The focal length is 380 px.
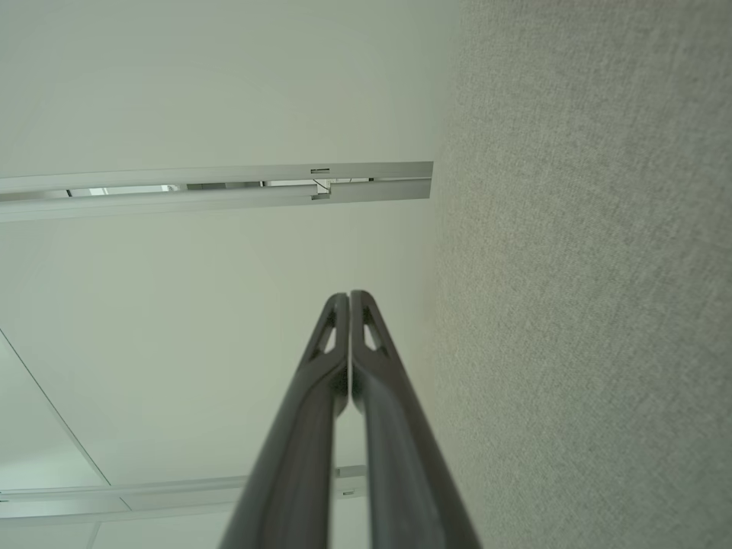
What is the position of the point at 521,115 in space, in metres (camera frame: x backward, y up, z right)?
(-0.227, 0.094, 0.091)

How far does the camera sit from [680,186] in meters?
0.138

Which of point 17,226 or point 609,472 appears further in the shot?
point 17,226

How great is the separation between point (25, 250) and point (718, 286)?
40.31 inches

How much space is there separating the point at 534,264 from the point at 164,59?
64.6cm

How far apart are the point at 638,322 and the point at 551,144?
9.8cm

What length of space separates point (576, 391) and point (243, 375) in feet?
3.052

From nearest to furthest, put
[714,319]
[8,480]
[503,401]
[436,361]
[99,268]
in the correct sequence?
1. [714,319]
2. [503,401]
3. [436,361]
4. [99,268]
5. [8,480]

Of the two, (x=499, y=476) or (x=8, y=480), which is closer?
(x=499, y=476)

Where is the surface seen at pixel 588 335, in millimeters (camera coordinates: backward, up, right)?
(-185, -29, 104)

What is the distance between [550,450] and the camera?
0.216 meters

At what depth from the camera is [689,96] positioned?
13.3 centimetres

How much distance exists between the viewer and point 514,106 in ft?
0.772

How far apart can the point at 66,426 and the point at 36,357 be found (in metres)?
0.295

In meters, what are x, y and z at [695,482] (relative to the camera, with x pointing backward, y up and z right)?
(-0.140, -0.075, 0.119)

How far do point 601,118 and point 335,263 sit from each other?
0.680m

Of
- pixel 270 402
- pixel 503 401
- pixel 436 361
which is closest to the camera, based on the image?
pixel 503 401

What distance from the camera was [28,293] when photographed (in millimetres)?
780

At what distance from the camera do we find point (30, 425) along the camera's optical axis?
1.030m

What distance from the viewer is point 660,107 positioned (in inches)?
5.62

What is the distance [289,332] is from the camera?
92.2cm

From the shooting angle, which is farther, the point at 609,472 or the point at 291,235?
the point at 291,235

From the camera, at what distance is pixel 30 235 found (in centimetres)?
70.9
